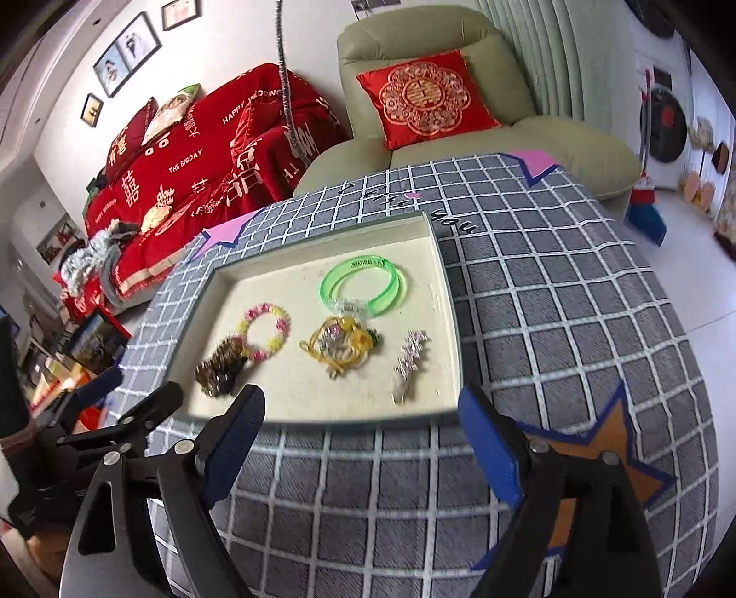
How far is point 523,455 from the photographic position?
0.214 ft

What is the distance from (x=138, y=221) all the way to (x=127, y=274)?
60.3 centimetres

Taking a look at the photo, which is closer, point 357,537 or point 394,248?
point 357,537

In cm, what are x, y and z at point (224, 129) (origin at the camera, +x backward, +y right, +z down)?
(-117.6, -74.5, -101.4)

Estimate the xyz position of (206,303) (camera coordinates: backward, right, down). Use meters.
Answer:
(-0.328, -0.200, -0.014)

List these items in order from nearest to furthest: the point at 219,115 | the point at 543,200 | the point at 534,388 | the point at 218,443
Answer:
the point at 218,443
the point at 534,388
the point at 543,200
the point at 219,115

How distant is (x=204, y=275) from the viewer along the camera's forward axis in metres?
0.426

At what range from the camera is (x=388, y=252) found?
11.86 inches

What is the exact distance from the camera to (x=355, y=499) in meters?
0.159

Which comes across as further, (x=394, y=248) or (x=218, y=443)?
(x=394, y=248)

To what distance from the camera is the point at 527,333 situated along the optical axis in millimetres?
194

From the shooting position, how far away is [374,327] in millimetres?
242

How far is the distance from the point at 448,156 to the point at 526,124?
14.91 inches

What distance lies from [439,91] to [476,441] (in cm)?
102.2

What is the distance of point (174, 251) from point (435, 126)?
119.5cm

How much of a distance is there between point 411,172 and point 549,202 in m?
0.223

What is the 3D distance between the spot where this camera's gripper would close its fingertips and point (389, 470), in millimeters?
79

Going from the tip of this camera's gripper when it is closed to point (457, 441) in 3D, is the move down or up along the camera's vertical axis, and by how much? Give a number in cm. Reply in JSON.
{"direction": "down", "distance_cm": 4.7}

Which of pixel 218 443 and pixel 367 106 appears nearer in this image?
pixel 218 443

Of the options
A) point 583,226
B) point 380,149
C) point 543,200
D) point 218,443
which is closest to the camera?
point 218,443

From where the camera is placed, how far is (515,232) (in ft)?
0.870

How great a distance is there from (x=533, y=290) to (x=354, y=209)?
0.878 feet

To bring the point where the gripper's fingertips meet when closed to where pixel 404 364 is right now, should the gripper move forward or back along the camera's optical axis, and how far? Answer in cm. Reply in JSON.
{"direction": "forward", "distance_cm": 8.0}

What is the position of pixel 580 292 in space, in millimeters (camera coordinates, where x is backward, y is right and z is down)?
(-197, 197, -20)

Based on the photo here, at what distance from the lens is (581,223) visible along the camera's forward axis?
0.791 ft

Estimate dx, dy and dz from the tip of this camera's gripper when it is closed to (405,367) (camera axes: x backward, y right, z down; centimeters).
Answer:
(-7.8, 3.2, 0.3)

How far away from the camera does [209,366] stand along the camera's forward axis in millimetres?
245
